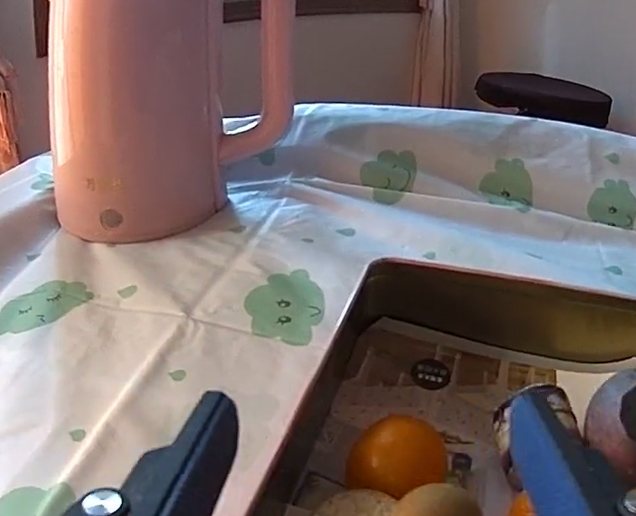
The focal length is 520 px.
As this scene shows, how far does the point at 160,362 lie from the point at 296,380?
67 mm

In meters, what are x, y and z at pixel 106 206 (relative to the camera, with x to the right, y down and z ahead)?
(-0.147, -0.036, 0.334)

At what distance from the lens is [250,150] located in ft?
1.237

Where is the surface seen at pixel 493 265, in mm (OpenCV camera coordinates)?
(108, 4, 305)

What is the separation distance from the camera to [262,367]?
9.30 inches

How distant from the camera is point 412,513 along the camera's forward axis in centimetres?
11.4

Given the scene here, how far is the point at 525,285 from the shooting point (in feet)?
0.716

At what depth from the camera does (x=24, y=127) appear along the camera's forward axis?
881 millimetres

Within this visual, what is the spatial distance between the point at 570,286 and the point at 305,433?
5.28 inches

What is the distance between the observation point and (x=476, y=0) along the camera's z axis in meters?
2.246

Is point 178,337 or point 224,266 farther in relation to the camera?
point 224,266

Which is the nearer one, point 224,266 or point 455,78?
point 224,266

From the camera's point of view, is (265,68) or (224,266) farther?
(265,68)

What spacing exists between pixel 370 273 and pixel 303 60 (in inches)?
59.61

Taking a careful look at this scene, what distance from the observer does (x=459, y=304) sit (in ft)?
0.771

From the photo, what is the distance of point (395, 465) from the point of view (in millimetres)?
150

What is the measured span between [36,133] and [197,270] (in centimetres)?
83.3
